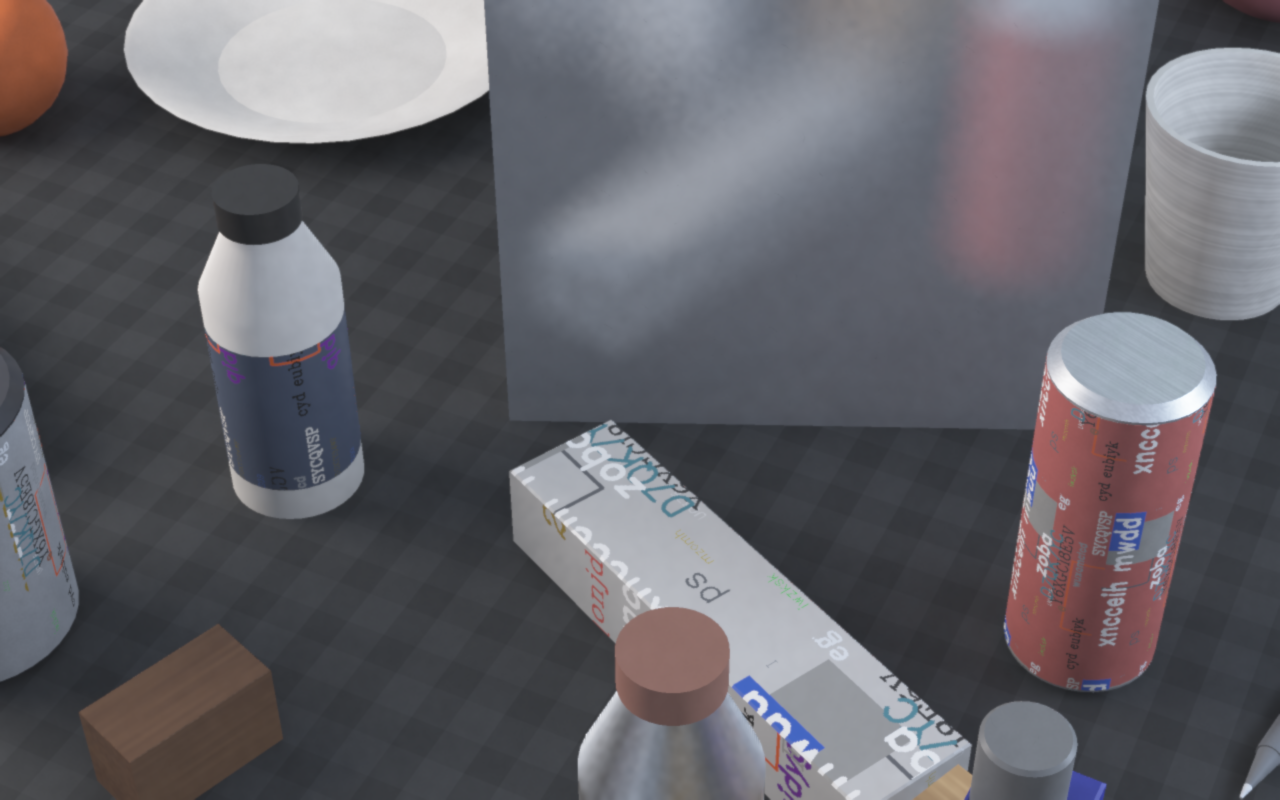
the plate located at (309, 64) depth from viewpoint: 1045 mm
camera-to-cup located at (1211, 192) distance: 852 mm
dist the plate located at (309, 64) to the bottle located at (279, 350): 321 mm
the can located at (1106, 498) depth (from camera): 683 mm
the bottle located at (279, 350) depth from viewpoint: 761 mm
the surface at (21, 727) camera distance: 740 mm
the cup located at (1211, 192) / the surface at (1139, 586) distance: 211 mm
